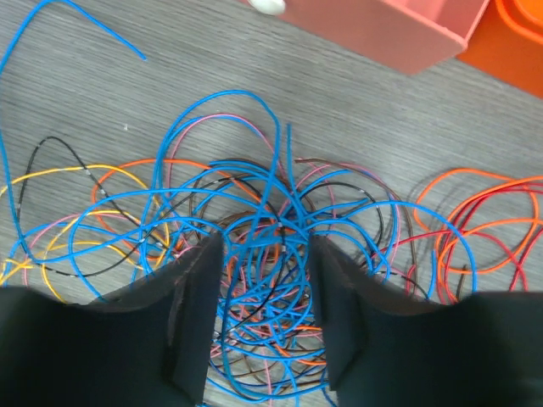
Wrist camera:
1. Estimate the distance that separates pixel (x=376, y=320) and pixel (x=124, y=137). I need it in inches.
About 8 inches.
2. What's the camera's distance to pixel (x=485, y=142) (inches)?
About 8 inches.
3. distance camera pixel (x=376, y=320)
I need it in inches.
About 2 inches.
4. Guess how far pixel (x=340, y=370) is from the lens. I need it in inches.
About 3 inches.
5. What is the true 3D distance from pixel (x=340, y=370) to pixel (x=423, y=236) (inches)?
About 6 inches.
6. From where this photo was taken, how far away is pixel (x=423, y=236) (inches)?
About 8 inches.
